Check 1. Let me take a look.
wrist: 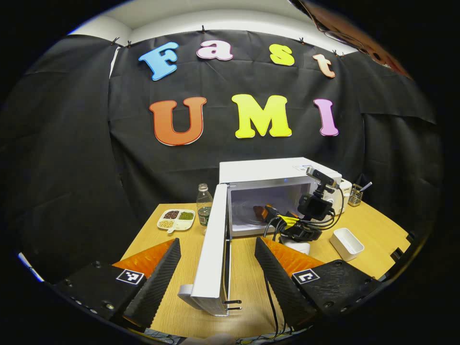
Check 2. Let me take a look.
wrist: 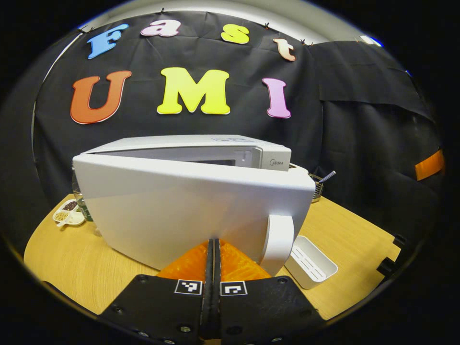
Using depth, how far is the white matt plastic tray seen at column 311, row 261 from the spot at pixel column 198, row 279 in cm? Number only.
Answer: 30.0
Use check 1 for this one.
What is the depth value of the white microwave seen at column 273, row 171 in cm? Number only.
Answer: 49.3
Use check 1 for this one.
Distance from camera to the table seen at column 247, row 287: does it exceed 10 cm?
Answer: Yes.
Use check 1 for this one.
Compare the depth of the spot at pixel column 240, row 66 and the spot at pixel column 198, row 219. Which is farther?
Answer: spot at pixel column 240, row 66
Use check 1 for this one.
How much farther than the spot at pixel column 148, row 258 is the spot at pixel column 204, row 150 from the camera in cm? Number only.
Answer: 71.6
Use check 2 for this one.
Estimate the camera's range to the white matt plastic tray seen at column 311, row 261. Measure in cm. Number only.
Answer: 24.6
